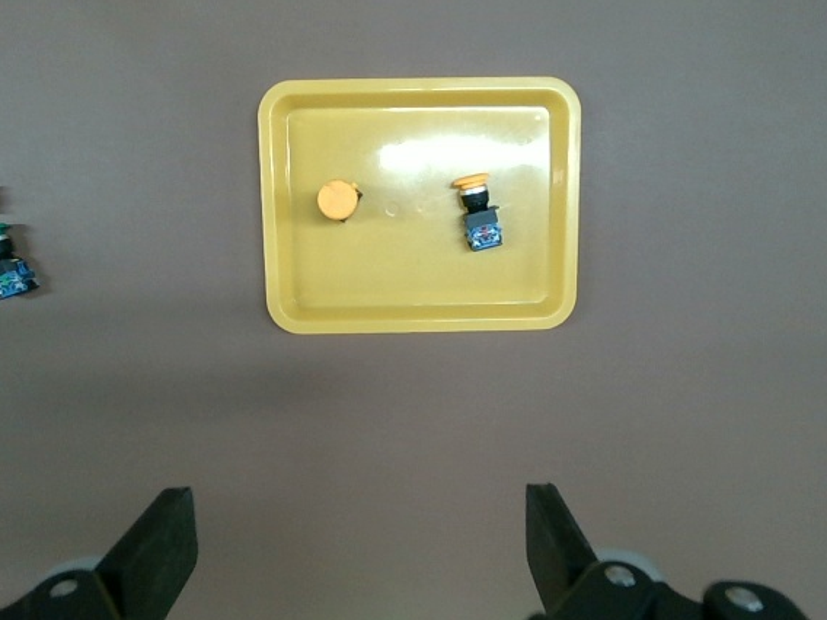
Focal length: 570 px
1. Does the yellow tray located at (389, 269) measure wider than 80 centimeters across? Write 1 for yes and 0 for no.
0
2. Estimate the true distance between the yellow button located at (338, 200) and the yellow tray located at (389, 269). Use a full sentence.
As the crow flies, the yellow button located at (338, 200) to the yellow tray located at (389, 269) is 11.6 centimeters.
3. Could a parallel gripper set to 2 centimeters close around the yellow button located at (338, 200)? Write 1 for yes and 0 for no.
0
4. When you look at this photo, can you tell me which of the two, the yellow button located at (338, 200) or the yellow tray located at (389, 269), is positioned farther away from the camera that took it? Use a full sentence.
Of the pair the yellow button located at (338, 200) and the yellow tray located at (389, 269), the one farther out is the yellow tray.
